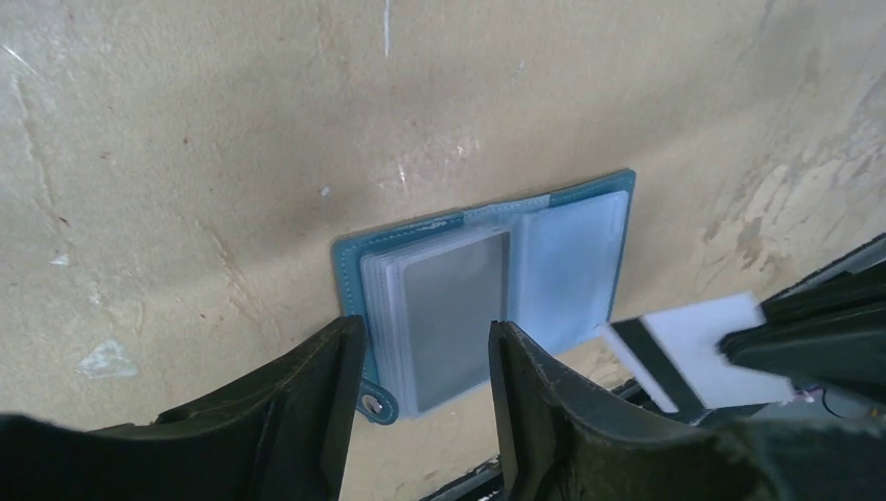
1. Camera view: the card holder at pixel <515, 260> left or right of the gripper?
Right.
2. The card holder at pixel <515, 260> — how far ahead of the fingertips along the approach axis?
About 6 cm.
